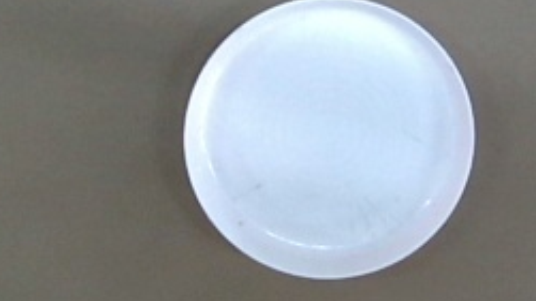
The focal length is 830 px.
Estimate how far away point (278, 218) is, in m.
0.547
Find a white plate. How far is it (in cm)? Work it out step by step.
Pixel: (332, 127)
Endpoints: (184, 137), (473, 137)
Apparent span = 473 - 184 = 289 px
Physical span ~ 18.6 cm
Distance from the camera = focal length * physical span / apparent span = 830 * 18.6 / 289 = 53.4 cm
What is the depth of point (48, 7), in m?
0.530
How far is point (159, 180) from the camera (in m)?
0.546
